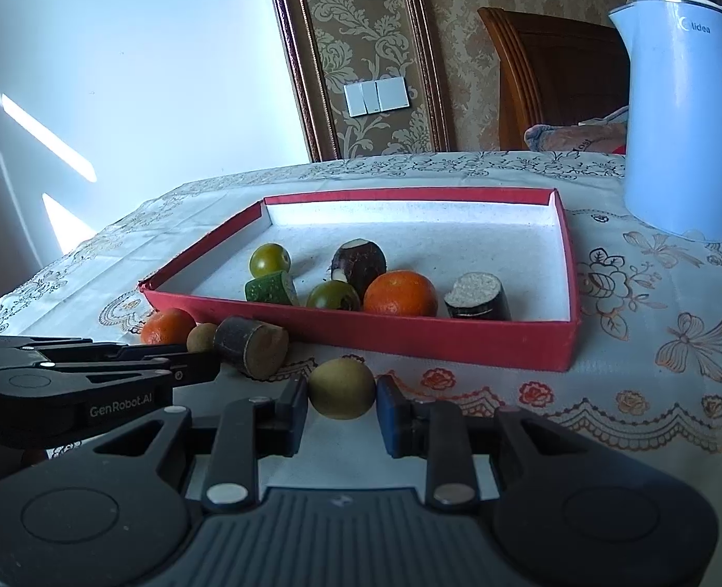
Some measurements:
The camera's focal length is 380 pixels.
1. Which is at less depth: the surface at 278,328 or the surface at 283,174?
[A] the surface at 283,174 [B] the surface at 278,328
[B] the surface at 278,328
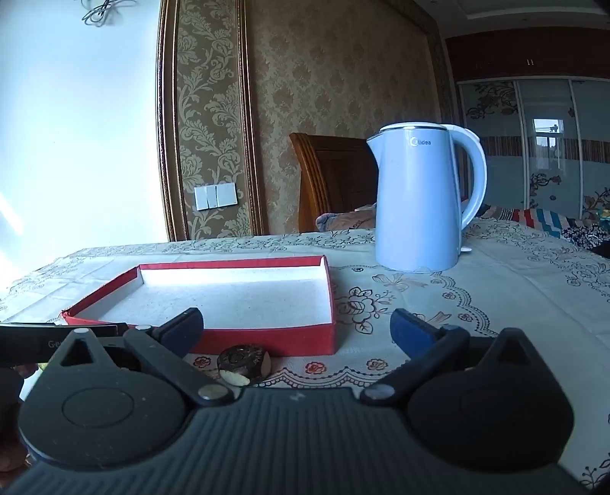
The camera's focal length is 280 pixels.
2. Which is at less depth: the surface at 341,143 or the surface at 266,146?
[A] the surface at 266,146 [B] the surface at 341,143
[A] the surface at 266,146
